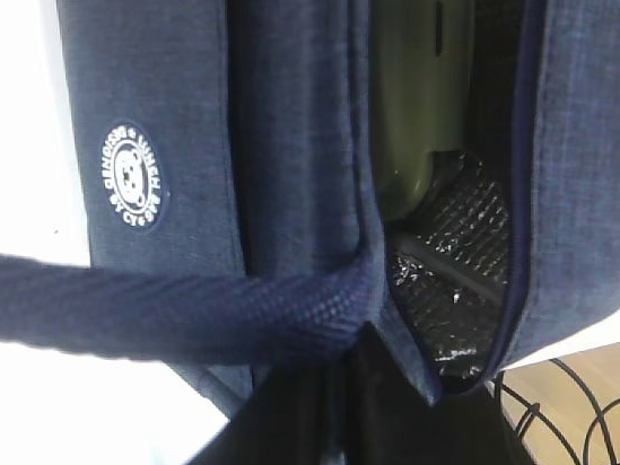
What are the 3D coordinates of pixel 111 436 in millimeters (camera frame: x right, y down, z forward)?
(-102, 105, 295)

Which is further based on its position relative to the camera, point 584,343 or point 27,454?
point 584,343

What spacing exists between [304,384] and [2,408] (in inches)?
9.67

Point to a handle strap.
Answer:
[164,313]

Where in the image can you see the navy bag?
(290, 110)

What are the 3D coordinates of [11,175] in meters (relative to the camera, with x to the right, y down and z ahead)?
(-0.134, -0.026, 0.255)

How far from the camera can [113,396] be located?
29.1 centimetres

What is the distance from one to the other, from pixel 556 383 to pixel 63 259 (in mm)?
1243

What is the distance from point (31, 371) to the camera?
277 mm

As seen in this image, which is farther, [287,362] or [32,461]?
[32,461]

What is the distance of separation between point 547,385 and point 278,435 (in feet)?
4.382

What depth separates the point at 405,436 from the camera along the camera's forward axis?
7.6 centimetres

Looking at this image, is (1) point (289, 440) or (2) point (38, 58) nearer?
(1) point (289, 440)

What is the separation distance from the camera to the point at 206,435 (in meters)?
0.310

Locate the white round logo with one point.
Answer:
(134,175)

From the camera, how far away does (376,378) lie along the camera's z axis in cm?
9.2

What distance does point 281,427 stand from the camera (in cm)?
7.9

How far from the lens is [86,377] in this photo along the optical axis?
11.22 inches

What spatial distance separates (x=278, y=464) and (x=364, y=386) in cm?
2.4

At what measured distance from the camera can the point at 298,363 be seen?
0.314 feet
